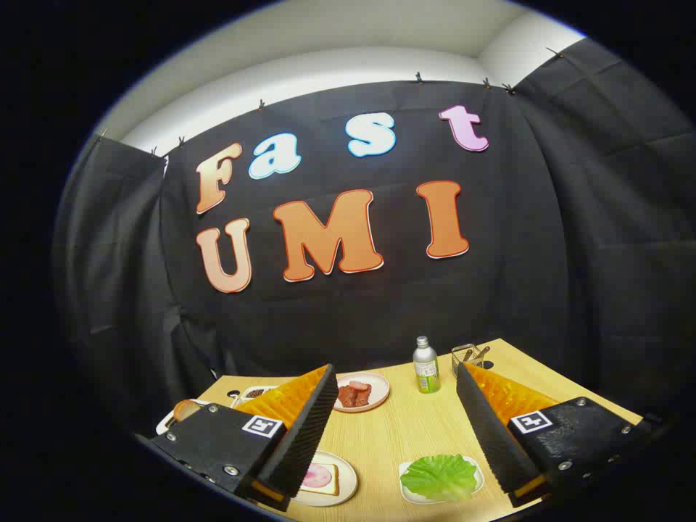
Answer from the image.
(1) is the point at [486, 101] nearer to camera compared to the green label at [425, 365]
Write 1 for yes and 0 for no.
Solution: 0
(2) quick q: the pale wooden table at [404, 428] farther from cam than the point at [409, 168]? Write 1 for yes and 0 for no.
Solution: 0
(3) The point at [587, 209] is how far from the camera? (Unit: cm)
Solution: 51.2 cm.
(4) What distance is the point at [412, 150] from the camera at? (Unit: cm)
Solution: 76.2 cm.
